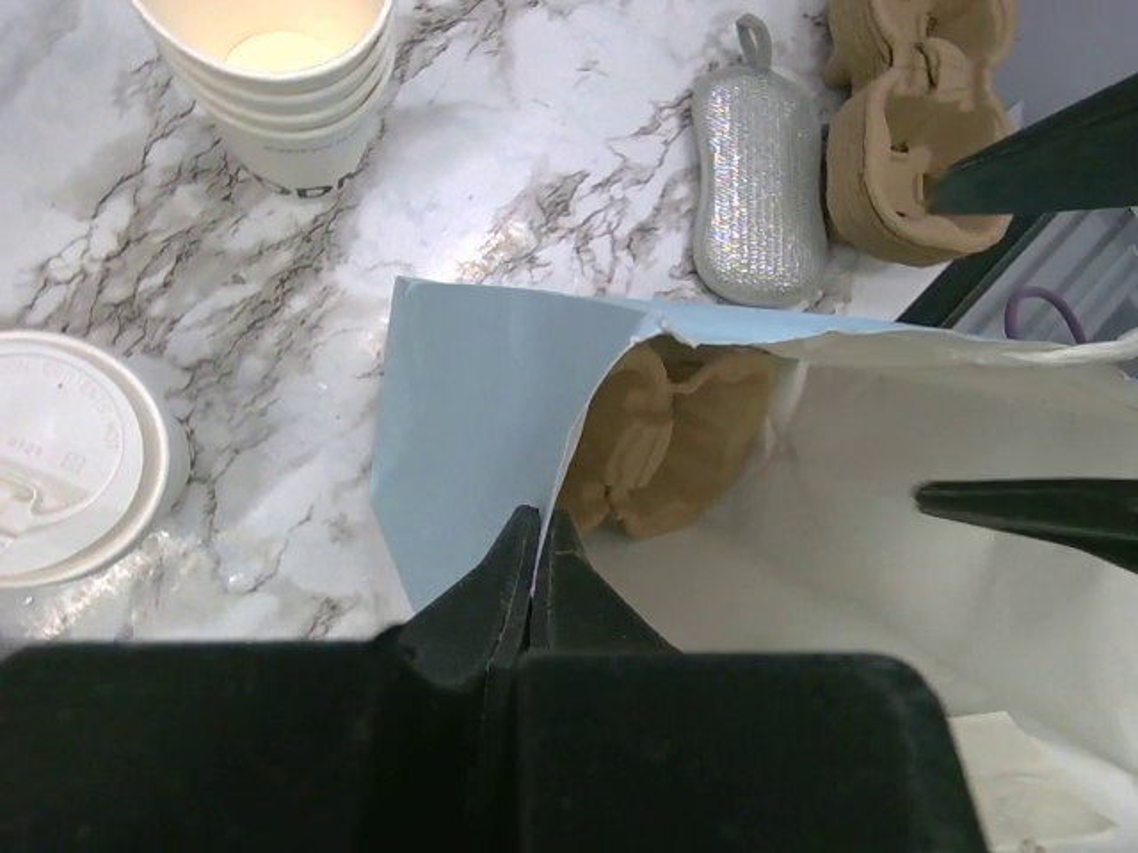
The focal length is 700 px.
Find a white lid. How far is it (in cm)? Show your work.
Location: (84, 439)
Edge pixels: (84, 343), (84, 573)
Size in pixels = 573 − 343 = 230 px
Actual size ≈ 8.0 cm
Distance = focal length × actual size / size in pixels = 700 × 8.0 / 230 = 24.3 cm
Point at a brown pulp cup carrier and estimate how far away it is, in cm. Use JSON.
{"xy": [921, 111], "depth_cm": 41.1}
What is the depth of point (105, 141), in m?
0.346
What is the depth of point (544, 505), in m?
0.145
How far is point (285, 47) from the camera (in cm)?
31.9
